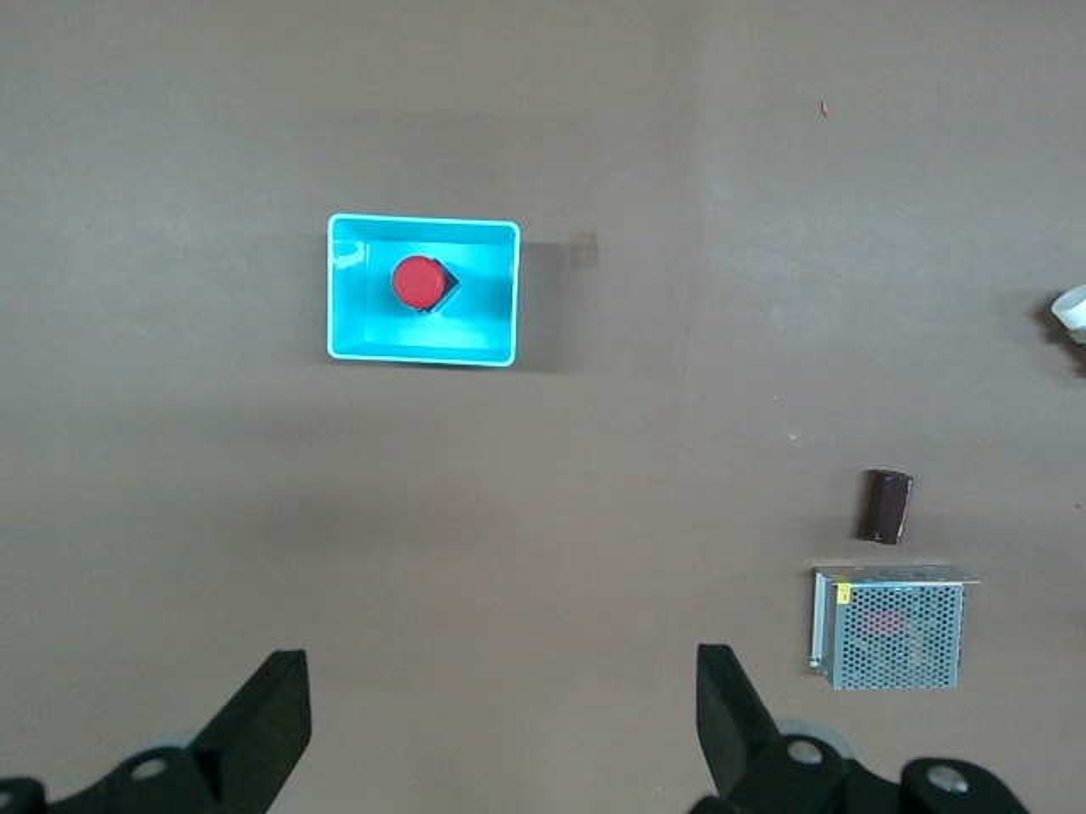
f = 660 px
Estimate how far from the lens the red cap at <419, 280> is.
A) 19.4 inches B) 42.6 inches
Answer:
A)
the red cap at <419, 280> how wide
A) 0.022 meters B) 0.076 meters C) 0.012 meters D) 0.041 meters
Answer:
D)
